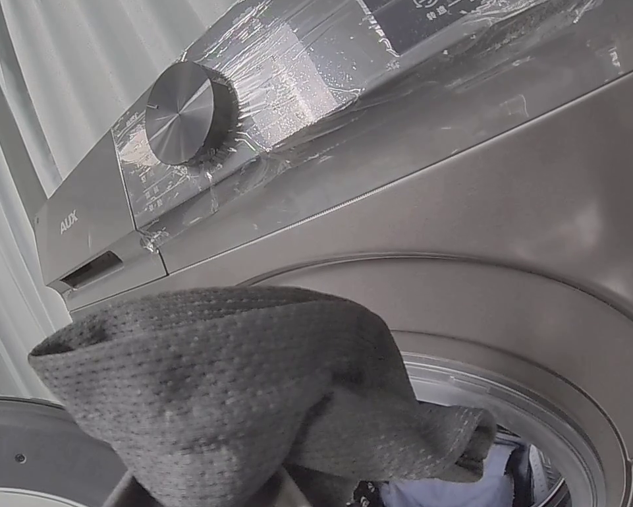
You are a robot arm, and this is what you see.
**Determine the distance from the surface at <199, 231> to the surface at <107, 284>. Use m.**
0.136 m

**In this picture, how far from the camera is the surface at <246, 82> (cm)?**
16.1 cm

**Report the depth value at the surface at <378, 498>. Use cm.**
45.3 cm

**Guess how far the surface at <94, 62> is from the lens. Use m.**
0.805 m

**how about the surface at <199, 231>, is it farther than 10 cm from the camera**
Yes

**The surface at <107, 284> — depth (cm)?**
26.8 cm

